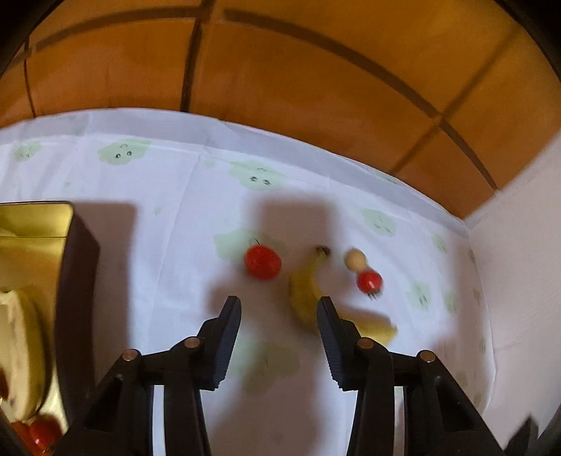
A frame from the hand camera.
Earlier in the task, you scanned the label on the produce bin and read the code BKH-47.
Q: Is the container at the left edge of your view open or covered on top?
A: Open on top.
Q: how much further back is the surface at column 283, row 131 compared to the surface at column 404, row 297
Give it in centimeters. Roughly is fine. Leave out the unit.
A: 7
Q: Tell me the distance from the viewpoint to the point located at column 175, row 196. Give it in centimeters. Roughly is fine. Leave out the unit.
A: 19
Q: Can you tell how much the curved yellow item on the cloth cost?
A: Can't tell from the photo.
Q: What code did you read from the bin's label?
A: The code I read was BKH-47.
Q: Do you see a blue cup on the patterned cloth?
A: No, there isn't one.
